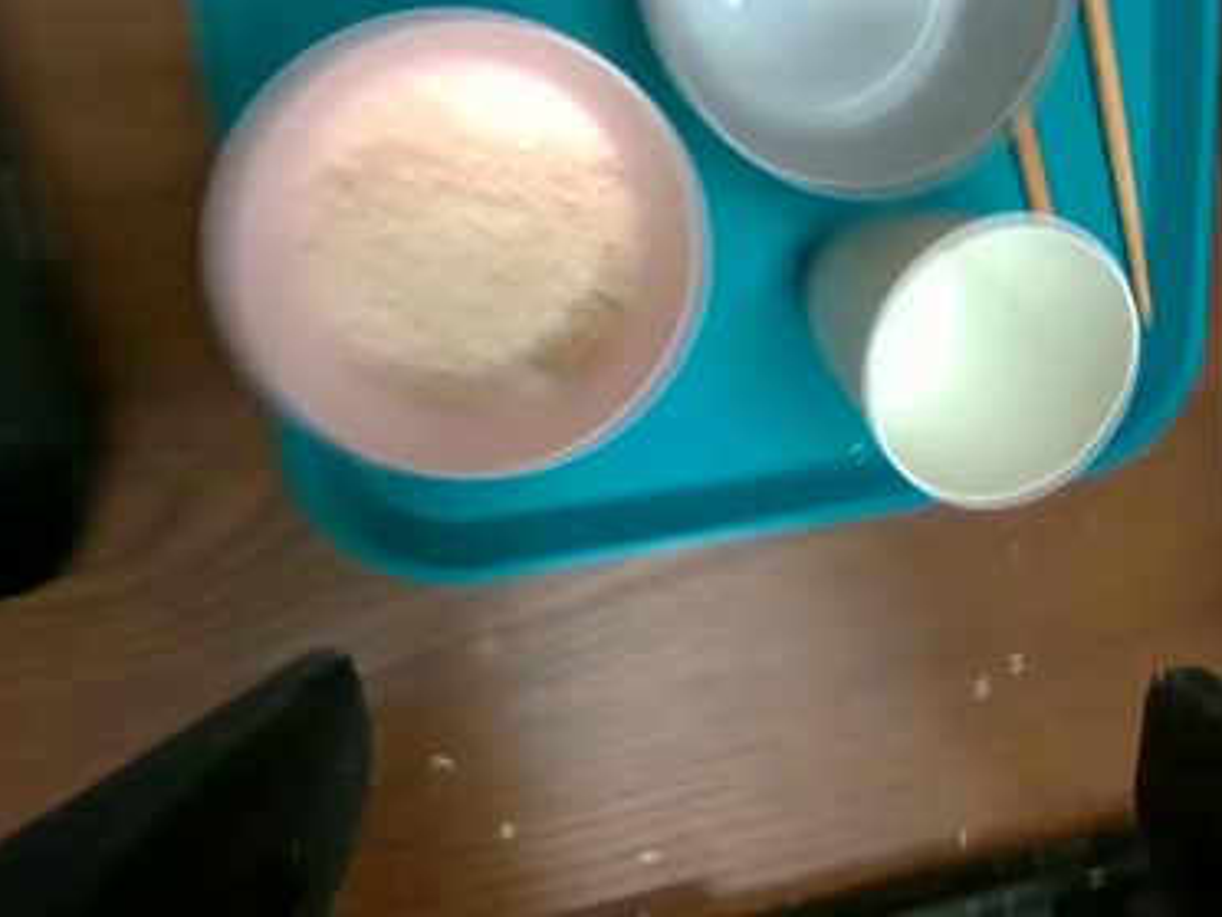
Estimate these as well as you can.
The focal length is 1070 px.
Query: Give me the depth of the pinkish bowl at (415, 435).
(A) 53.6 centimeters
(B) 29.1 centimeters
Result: B
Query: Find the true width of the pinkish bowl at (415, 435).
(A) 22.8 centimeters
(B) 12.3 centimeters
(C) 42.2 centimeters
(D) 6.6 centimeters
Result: B
